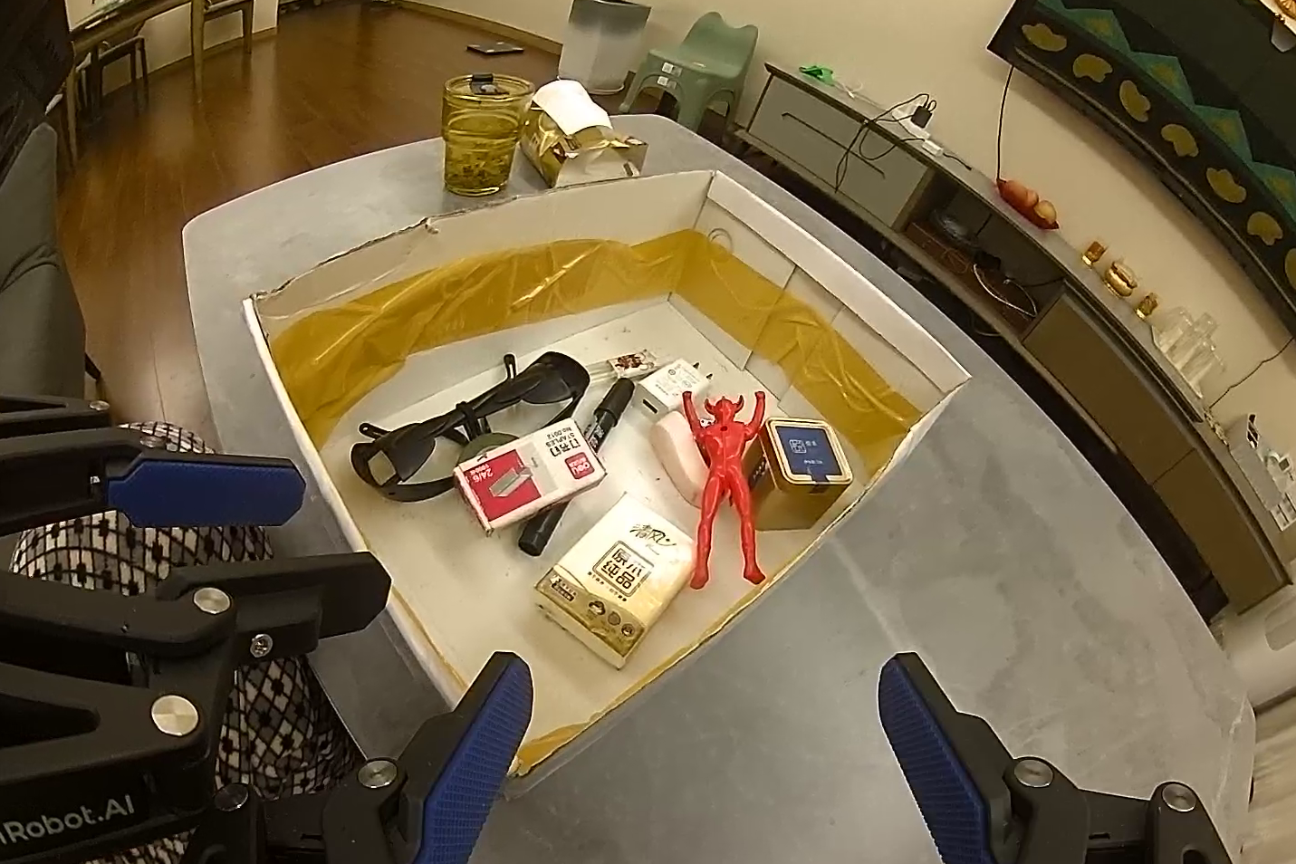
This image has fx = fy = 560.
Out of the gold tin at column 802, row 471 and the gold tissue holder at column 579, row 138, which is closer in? the gold tin
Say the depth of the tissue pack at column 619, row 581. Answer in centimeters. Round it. about 26 cm
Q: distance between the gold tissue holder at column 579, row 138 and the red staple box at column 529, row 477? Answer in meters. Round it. about 0.40 m
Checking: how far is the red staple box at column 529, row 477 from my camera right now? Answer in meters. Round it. about 0.27 m
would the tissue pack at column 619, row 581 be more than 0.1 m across nope
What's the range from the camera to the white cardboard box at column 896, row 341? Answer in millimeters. about 309 mm
